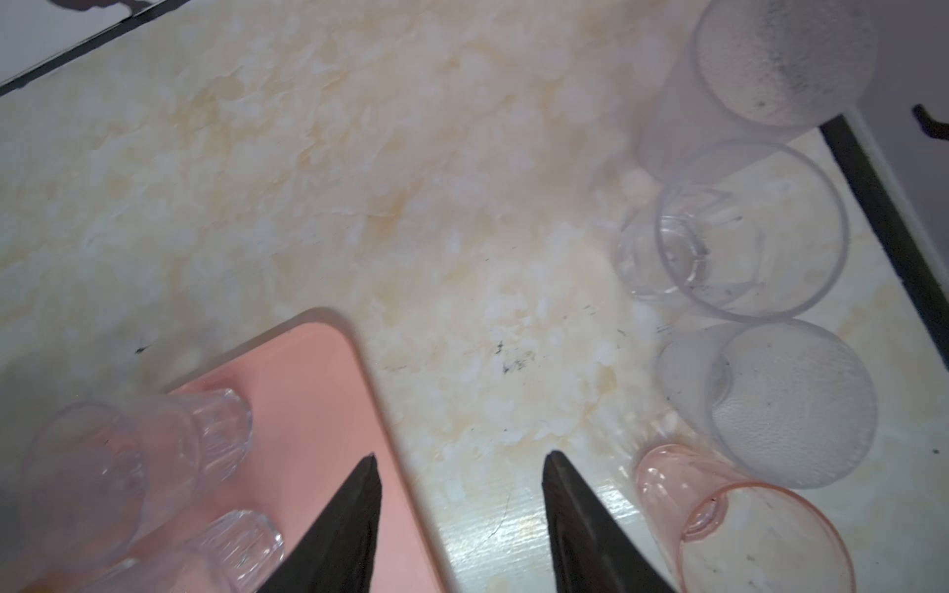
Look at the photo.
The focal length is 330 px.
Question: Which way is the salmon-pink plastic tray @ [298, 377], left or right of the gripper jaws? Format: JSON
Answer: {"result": "left"}

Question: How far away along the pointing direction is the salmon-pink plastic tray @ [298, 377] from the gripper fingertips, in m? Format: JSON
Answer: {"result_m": 0.145}

